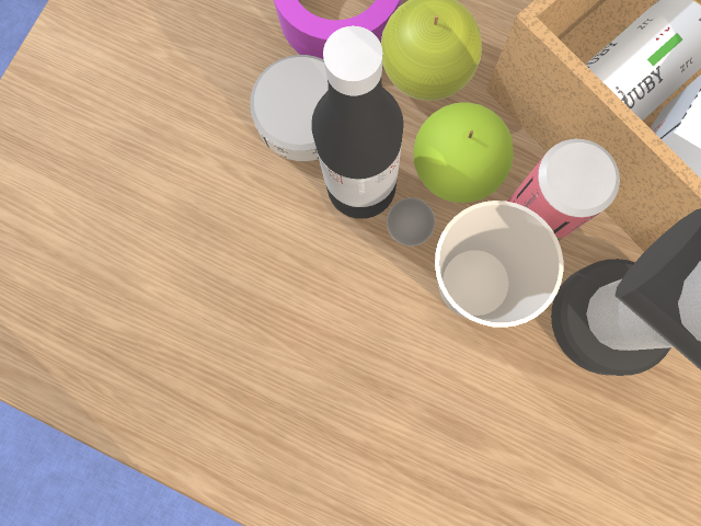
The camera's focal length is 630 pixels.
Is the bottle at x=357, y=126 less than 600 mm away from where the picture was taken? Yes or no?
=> Yes.
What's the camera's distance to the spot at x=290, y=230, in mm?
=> 540
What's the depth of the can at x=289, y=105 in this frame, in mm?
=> 522
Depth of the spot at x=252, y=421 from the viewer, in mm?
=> 515
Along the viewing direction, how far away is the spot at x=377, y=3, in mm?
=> 520
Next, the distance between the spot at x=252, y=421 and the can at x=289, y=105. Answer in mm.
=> 261
